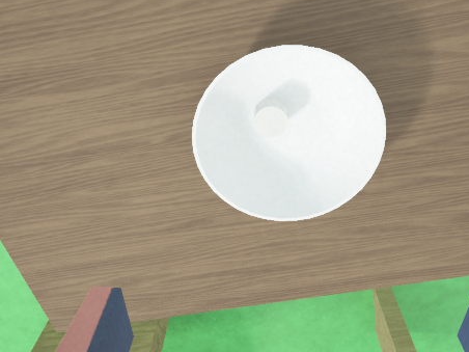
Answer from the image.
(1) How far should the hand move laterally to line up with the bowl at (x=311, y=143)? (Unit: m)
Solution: 0.039m right
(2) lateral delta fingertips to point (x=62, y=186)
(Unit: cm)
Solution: 21.3cm left
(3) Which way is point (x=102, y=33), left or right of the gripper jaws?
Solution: left
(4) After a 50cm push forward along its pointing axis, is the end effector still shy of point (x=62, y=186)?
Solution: no
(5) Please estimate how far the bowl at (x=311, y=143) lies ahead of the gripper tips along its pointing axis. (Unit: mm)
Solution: 264mm
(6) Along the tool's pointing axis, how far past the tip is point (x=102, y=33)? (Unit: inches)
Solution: 10.7in
